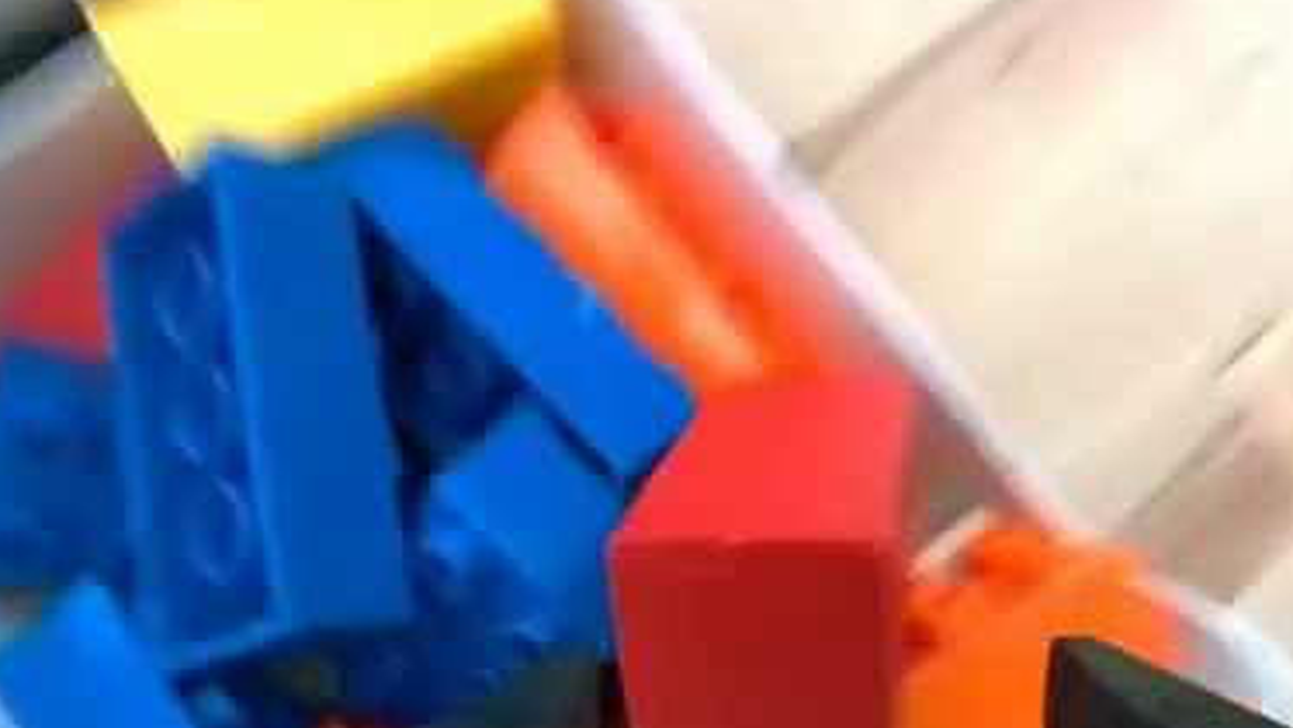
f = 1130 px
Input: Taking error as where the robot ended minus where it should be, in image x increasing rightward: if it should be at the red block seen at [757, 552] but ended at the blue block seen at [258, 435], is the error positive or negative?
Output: Negative.
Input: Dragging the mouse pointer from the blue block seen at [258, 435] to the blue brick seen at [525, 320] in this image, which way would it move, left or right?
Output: Right.
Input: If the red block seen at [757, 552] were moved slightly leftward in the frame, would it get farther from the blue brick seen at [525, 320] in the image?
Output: No.
